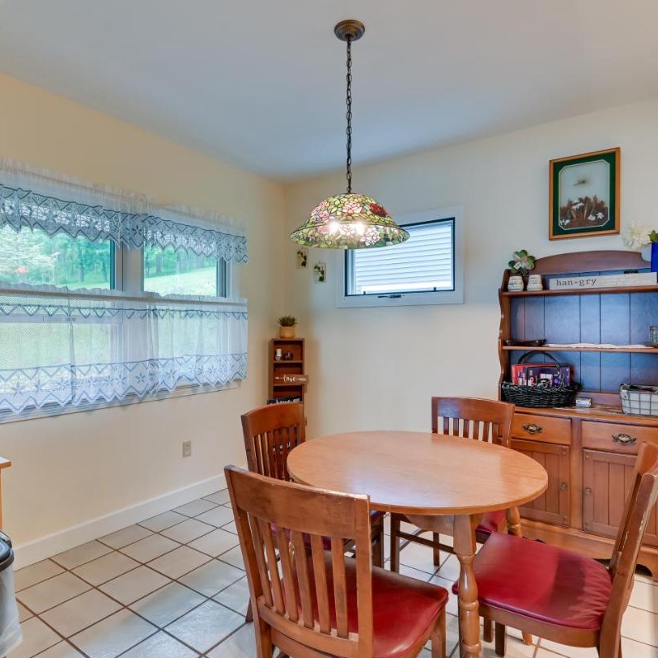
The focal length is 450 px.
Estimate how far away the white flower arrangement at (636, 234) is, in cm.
262.5
